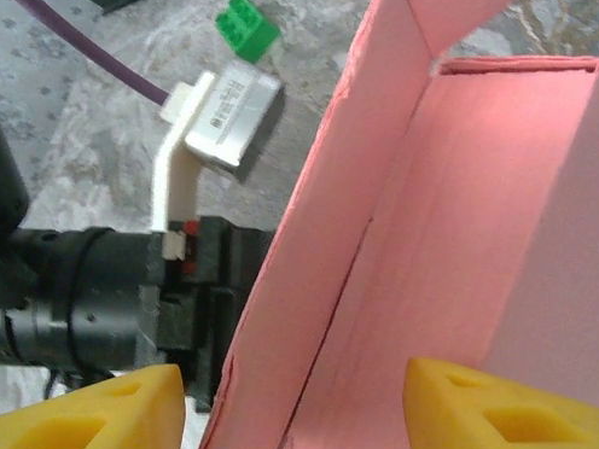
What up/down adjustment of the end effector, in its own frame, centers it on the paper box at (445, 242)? Up: 2.2 cm.
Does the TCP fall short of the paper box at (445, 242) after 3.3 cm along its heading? Nope.
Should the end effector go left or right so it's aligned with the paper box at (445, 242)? Right.
